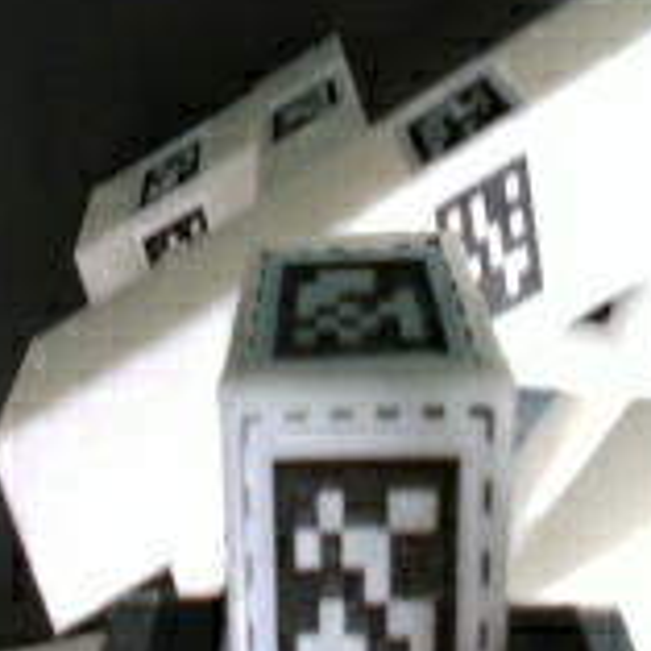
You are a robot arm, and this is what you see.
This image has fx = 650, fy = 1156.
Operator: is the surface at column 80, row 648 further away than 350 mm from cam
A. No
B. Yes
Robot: A.
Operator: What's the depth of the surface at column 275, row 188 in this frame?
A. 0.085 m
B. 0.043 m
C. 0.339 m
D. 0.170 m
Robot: D.
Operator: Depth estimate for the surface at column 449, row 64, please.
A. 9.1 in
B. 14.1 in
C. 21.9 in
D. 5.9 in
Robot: A.
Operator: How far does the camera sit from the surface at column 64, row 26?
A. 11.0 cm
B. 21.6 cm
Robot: B.
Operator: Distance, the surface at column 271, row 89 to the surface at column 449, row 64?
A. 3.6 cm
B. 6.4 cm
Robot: B.
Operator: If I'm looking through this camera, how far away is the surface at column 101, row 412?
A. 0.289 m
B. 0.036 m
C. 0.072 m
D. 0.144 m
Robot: D.
